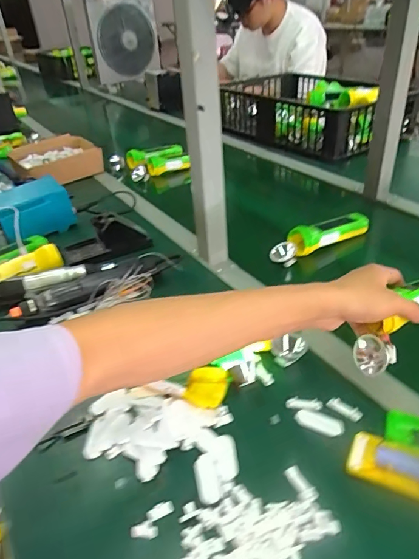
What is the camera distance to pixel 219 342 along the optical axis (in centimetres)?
39.1

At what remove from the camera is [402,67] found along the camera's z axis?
807 millimetres

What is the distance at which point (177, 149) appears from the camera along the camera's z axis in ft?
4.208

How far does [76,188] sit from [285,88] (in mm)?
1159

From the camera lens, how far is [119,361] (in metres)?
0.361

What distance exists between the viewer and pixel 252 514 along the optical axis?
38.2 centimetres

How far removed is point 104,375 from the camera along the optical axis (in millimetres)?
357

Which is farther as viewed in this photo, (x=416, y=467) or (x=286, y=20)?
(x=286, y=20)

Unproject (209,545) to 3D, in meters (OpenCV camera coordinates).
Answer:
(0.000, 0.233, 0.366)

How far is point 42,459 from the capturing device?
454mm

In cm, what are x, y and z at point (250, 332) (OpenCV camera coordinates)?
(3.9, 5.1, 40.1)

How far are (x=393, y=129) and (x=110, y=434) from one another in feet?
2.616

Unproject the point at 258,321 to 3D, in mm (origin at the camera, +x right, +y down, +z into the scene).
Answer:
(47, 40, 397)

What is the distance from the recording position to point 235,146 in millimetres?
1409

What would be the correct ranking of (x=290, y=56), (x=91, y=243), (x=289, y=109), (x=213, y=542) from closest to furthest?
(x=213, y=542) → (x=91, y=243) → (x=289, y=109) → (x=290, y=56)

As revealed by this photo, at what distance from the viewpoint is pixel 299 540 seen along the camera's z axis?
1.198 feet

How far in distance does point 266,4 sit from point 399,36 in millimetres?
1314

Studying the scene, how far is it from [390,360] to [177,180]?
0.912 m

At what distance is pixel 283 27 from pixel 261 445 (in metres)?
2.008

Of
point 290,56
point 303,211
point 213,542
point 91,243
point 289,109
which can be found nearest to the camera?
point 213,542

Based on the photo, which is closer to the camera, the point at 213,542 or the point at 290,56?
the point at 213,542

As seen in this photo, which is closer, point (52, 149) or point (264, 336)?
point (264, 336)

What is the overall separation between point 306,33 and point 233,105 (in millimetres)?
619
